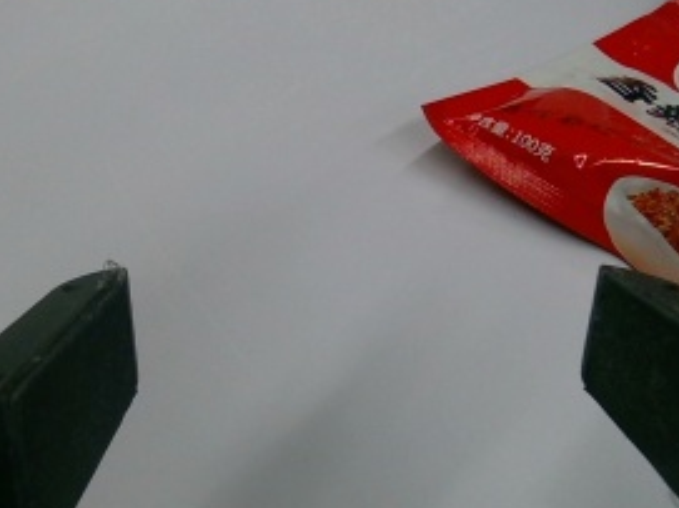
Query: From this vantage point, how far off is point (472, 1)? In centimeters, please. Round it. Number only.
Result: 31
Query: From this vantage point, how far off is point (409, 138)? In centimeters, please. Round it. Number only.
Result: 24
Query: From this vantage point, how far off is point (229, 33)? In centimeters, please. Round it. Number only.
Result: 29
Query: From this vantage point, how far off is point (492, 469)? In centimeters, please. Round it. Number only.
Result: 15
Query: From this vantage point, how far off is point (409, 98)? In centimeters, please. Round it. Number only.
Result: 25
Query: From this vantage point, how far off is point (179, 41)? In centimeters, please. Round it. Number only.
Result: 28
